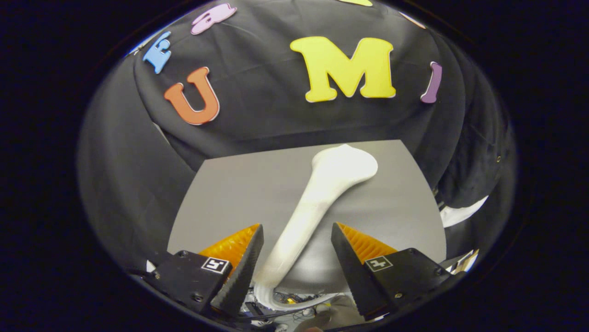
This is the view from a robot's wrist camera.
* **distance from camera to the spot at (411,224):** 15.2cm.
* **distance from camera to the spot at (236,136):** 68.6cm.
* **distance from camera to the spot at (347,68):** 37.4cm.
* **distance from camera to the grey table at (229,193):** 25.5cm.
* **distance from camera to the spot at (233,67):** 39.1cm.
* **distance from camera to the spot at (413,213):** 16.3cm.
